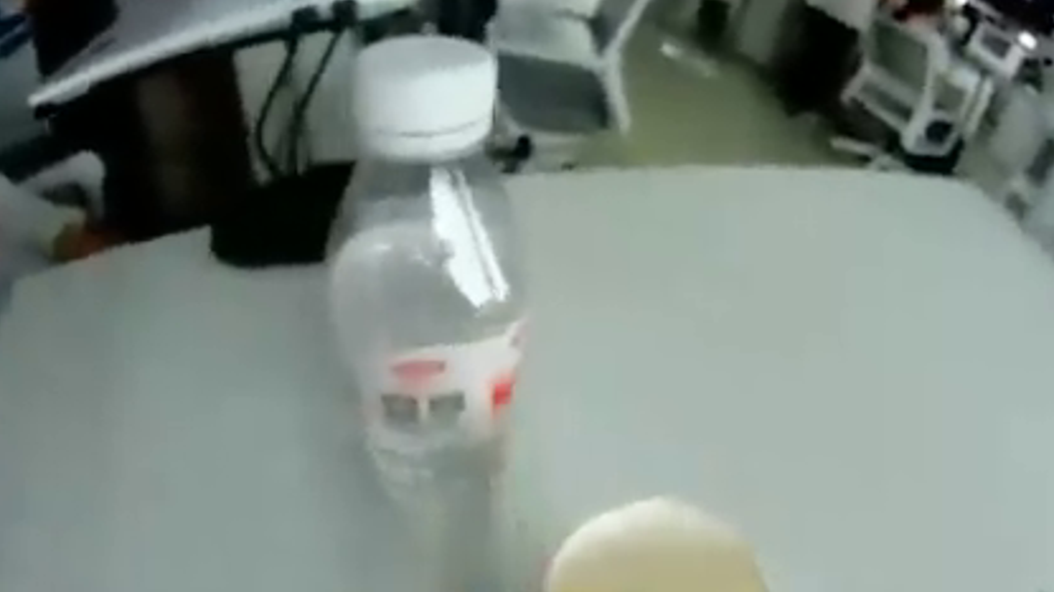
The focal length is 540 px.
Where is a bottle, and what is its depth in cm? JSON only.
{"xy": [425, 260], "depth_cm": 12.3}
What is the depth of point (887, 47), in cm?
176.9
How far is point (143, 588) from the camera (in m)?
0.176
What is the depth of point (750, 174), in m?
0.448
